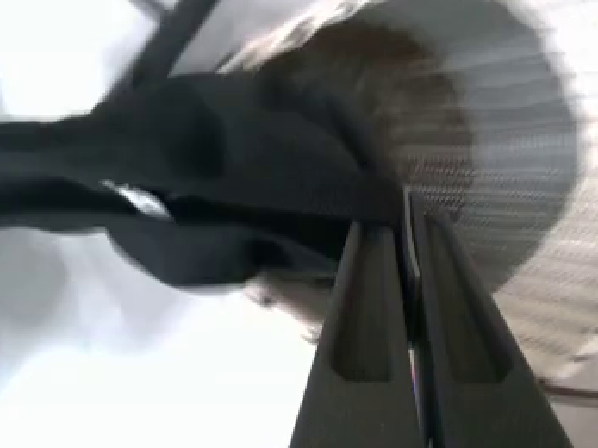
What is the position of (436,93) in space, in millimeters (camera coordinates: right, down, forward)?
(184, -173, 729)

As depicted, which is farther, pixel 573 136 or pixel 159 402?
pixel 159 402

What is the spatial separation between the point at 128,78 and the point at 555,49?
481 mm

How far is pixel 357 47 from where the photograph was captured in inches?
27.26

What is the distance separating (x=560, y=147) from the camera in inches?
25.30

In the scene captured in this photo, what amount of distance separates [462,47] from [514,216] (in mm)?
211

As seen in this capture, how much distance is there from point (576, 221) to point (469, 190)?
17.4 centimetres

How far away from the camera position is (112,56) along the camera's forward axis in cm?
67.0

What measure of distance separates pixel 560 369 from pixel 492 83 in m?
0.37

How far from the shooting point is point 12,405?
690mm

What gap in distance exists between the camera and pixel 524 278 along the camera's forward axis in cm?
55.7

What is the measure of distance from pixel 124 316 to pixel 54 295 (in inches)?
3.37

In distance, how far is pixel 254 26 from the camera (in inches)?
29.08

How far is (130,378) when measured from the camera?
2.430 feet

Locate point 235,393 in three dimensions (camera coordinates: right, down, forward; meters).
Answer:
(-0.090, 0.242, 0.806)

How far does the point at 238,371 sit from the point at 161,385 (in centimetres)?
10.7

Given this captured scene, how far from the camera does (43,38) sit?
640mm

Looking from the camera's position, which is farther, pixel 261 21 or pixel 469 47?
pixel 261 21

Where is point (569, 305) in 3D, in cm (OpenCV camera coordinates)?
(24.4, 7.4, 48.2)

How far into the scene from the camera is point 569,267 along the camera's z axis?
1.764 feet
